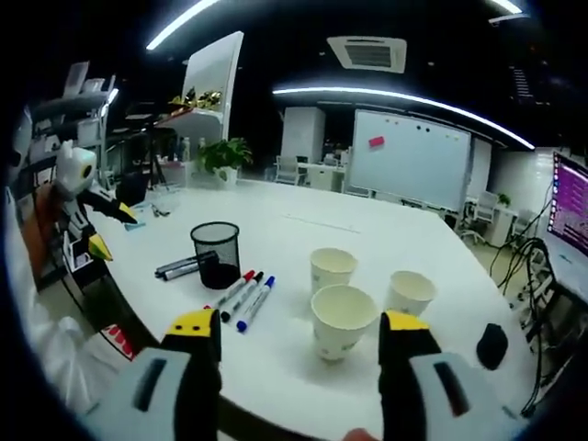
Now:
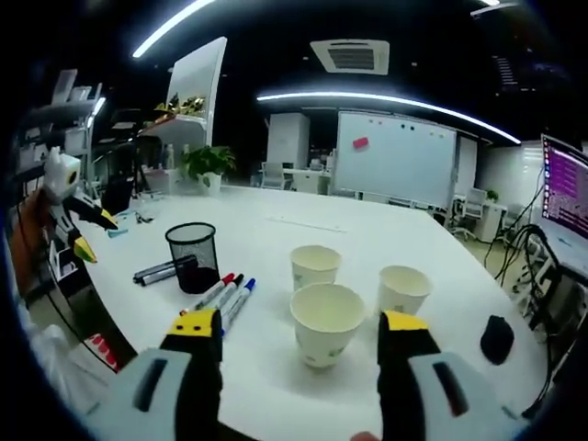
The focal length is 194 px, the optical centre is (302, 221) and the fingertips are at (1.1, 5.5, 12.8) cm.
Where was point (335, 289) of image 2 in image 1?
[351, 291]
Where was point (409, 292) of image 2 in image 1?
[415, 297]
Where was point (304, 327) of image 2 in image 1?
[323, 323]
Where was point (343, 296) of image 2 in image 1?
[357, 298]
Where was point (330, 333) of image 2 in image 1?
[344, 330]
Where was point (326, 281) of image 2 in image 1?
[342, 283]
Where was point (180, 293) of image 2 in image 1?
[203, 288]
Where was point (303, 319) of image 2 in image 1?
[322, 316]
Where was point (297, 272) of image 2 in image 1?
[315, 273]
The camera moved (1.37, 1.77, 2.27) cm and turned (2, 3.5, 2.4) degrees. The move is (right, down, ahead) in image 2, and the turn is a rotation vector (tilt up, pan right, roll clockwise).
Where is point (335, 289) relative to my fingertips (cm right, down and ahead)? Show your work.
In image 1: (351, 291)
Lens distortion: small
Corrected for the turn = (351, 291) rotated by (-2, -3.5, -2.4) degrees = (342, 296)
Disparity in x = 342 - 335 = 7 px, too small to triangulate
Depth ≈ 20.1 cm
Right of the camera ≈ 3.6 cm
Down from the camera ≈ 7.5 cm
Offset = (right, down, depth) - fingertips = (3.6, 7.5, 20.1) - (1.1, 5.5, 12.8) = (2.5, 2.0, 7.3) cm
Between the fingers? no
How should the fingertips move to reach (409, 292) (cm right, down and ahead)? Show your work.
In image 1: (415, 297)
Lens distortion: too large to triangulate
Depth ≈ 23.2 cm
Right of the camera ≈ 15.1 cm
Down from the camera ≈ 10.1 cm
Offset = (right, down, depth) - fingertips = (15.1, 10.1, 23.2) - (1.1, 5.5, 12.8) = (14.0, 4.6, 10.4) cm
Between the fingers? no
